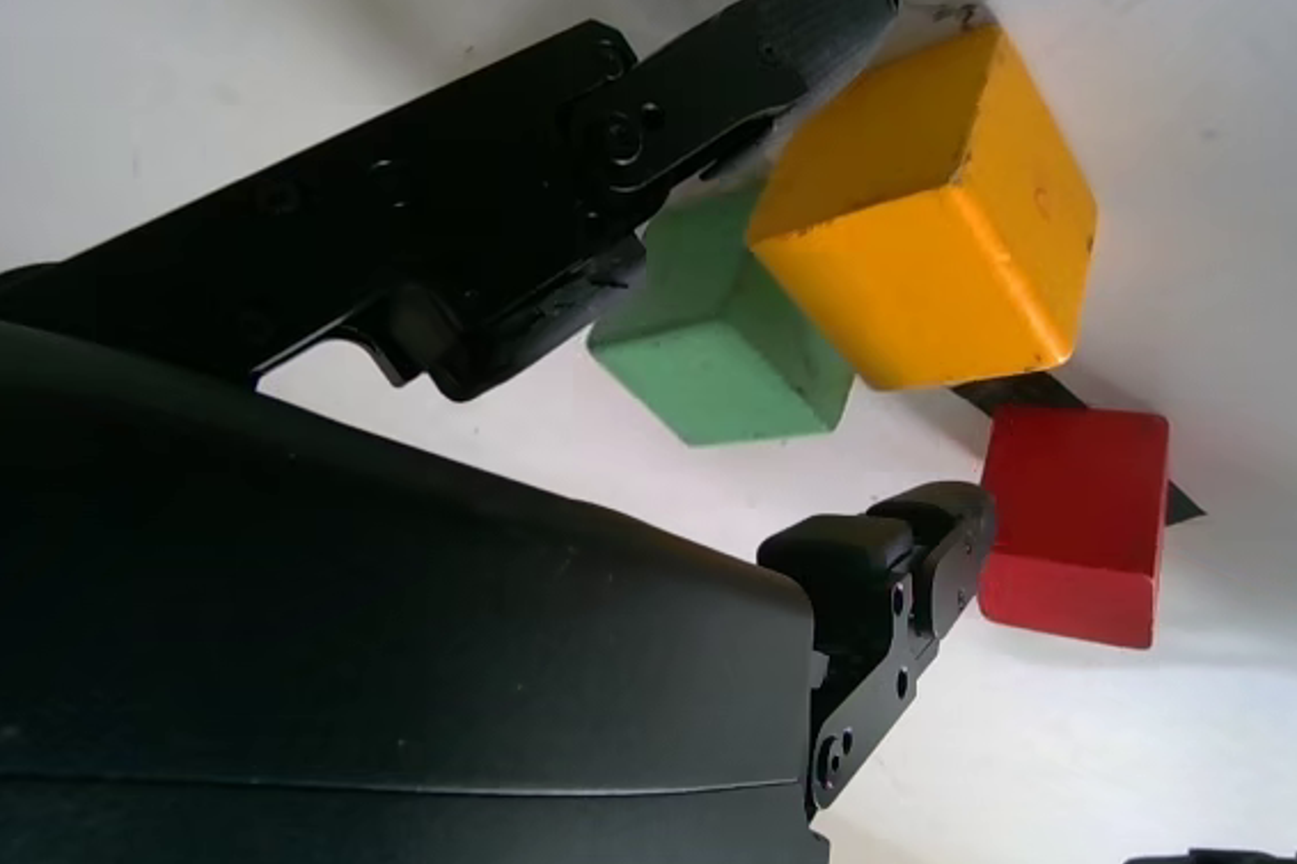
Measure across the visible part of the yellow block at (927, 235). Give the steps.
True size ≈ 6.4 cm
Endpoints: (799, 304), (1072, 159)
Size in pixels = sqrt((1072 - 799)^2 + (304 - 159)^2) = 309 px
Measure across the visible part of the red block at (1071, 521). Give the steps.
True size ≈ 6.1 cm
Endpoints: (1062, 632), (1081, 411)
Size in pixels = sqrt((1081 - 1062)^2 + (632 - 411)^2) = 222 px
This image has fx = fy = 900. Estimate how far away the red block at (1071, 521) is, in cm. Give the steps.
Distance from the camera = focal length * true size / size in pixels = 900 * 6.1 / 222 = 24.7 cm
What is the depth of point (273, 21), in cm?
24.3
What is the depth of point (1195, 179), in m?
0.184
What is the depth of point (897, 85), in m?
0.178
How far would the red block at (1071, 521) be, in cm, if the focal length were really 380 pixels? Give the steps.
Distance from the camera = focal length * true size / size in pixels = 380 * 6.1 / 222 = 10.4 cm
